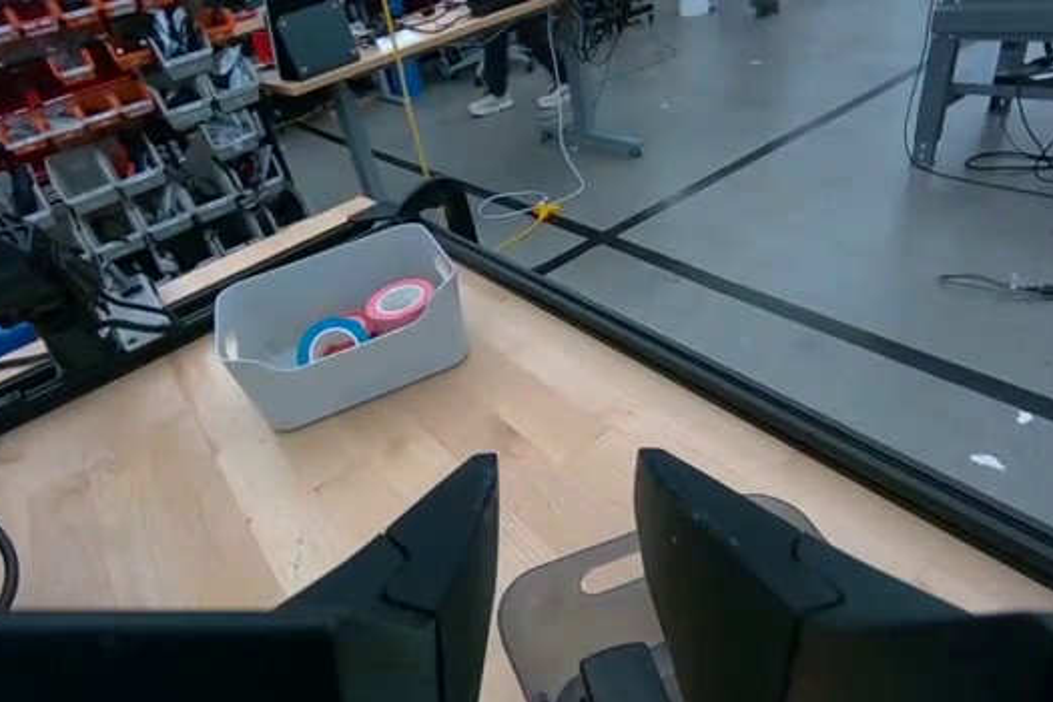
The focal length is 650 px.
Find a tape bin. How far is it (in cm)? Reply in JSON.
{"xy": [279, 301], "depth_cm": 59.5}
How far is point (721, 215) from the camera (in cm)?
244.4
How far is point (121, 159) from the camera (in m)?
2.028
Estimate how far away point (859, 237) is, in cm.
213.4
